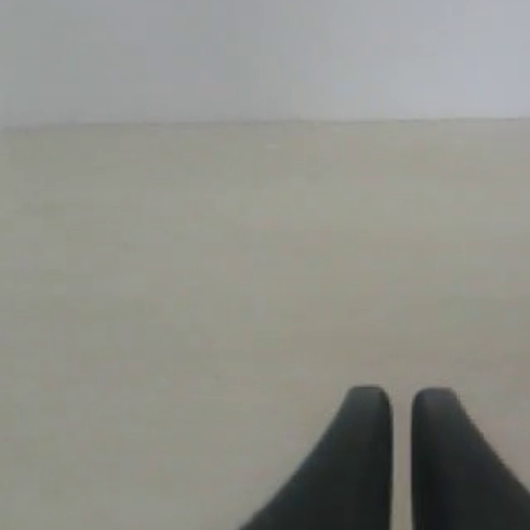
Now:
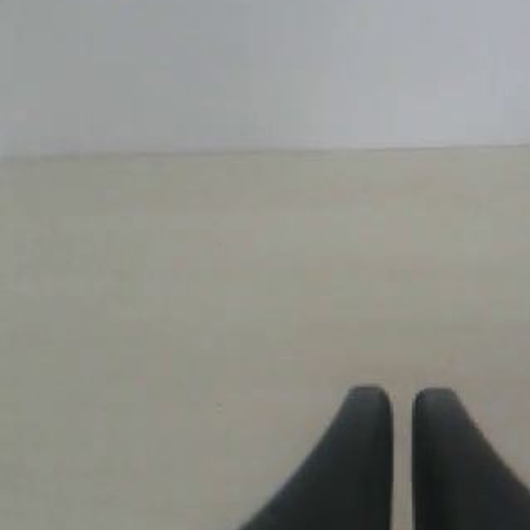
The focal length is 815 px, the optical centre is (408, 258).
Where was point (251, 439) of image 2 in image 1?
[249, 414]
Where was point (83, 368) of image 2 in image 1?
[81, 340]
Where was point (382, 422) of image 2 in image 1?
on the gripper
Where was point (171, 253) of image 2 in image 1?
[170, 226]
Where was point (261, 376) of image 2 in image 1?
[260, 351]
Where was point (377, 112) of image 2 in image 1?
[379, 84]
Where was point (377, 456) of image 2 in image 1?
on the gripper
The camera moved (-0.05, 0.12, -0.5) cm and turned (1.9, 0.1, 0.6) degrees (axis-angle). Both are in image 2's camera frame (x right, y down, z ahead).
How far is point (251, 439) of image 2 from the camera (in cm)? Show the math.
In image 1: (249, 414)
Lens distortion: small
Corrected for the turn = (249, 414) rotated by (-1.9, -0.1, -0.6) degrees = (248, 444)
Parallax in y = 444 - 439 = 5 px, too small to triangulate
Estimated depth: about 41.2 cm
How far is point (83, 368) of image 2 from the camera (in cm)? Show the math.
In image 1: (81, 340)
Lens distortion: small
Corrected for the turn = (81, 340) rotated by (-1.9, -0.1, -0.6) degrees = (79, 371)
Parallax in x = 79 - 83 = -4 px, too small to triangulate
Estimated depth: about 47.5 cm
